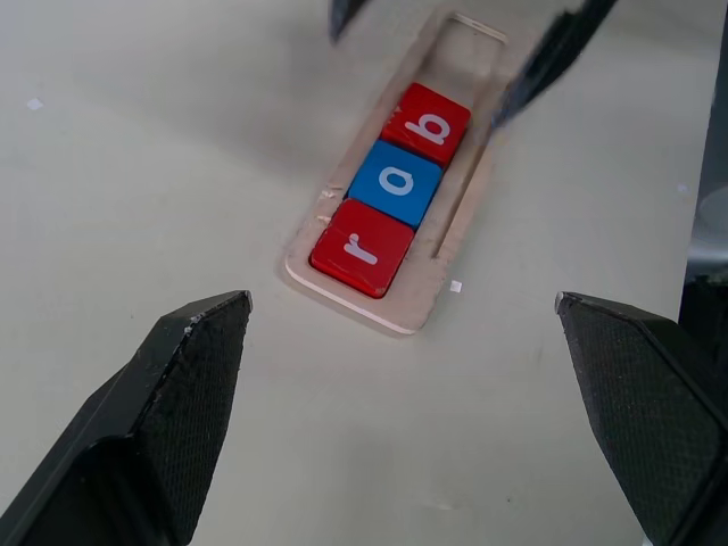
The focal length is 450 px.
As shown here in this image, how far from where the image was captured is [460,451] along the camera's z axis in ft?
0.51

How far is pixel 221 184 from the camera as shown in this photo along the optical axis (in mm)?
181

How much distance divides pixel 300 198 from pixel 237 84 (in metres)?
0.06

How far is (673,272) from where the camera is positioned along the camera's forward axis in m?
0.19

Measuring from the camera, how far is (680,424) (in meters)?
0.06

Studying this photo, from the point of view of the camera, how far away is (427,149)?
0.618 ft

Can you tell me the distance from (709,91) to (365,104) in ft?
0.61

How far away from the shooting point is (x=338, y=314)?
0.17 m

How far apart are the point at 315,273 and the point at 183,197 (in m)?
0.06

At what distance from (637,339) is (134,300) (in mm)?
152

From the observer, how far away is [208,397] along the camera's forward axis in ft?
0.25

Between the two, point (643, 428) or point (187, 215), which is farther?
point (187, 215)

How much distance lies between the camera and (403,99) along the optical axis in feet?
0.64

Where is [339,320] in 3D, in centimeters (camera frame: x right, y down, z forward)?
(-0.9, 1.7, 16.7)

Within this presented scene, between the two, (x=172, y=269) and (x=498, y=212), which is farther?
(x=498, y=212)

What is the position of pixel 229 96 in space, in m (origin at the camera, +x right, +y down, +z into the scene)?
(-0.059, -0.079, 0.197)

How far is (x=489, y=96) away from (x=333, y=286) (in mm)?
119

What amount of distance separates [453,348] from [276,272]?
0.237 feet

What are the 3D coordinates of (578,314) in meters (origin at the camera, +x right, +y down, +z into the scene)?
(0.044, 0.008, 0.093)

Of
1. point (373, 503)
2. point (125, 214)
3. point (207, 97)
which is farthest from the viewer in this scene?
point (207, 97)

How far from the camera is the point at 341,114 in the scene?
20.1 centimetres

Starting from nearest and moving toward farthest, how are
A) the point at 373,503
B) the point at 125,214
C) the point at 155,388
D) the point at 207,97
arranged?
1. the point at 155,388
2. the point at 373,503
3. the point at 125,214
4. the point at 207,97

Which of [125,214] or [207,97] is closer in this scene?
[125,214]
